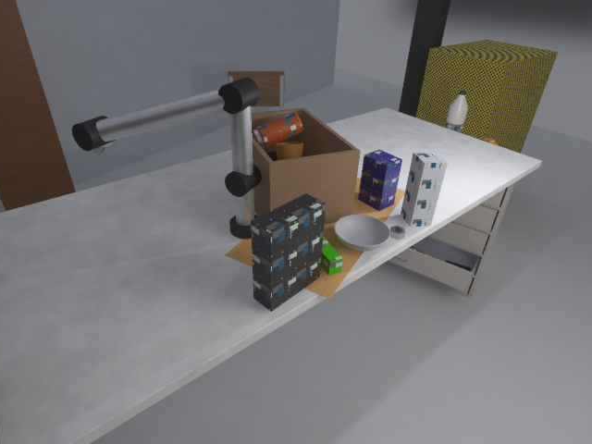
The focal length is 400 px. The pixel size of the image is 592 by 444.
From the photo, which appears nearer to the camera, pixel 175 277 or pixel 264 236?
pixel 264 236

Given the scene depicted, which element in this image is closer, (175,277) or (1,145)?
(175,277)

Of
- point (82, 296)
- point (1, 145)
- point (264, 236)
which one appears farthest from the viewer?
point (1, 145)

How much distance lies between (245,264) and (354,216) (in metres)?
0.346

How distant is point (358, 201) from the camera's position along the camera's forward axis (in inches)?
50.66

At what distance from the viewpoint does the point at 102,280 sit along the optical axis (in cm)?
94.4

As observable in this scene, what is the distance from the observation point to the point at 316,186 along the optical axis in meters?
1.083

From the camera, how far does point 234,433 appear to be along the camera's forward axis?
5.189 feet

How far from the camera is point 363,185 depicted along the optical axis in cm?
125.4

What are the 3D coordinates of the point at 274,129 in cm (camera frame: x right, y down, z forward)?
(-6.5, -28.1, 120.5)

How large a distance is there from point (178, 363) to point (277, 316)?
21.9cm

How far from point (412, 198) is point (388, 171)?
10.6 centimetres

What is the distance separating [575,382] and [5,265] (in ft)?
7.379

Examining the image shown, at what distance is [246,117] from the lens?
0.929 metres

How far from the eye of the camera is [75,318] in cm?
84.6

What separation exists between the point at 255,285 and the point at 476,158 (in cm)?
116.7

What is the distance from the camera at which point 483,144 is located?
1.729m

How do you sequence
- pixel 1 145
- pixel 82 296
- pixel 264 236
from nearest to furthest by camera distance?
pixel 264 236, pixel 82 296, pixel 1 145

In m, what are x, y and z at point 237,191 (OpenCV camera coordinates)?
(-0.149, -0.077, 1.021)

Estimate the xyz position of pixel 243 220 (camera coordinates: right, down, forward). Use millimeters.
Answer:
(-140, -4, 1080)

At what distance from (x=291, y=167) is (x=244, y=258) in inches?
10.31

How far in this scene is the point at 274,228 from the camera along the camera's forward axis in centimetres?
77.1
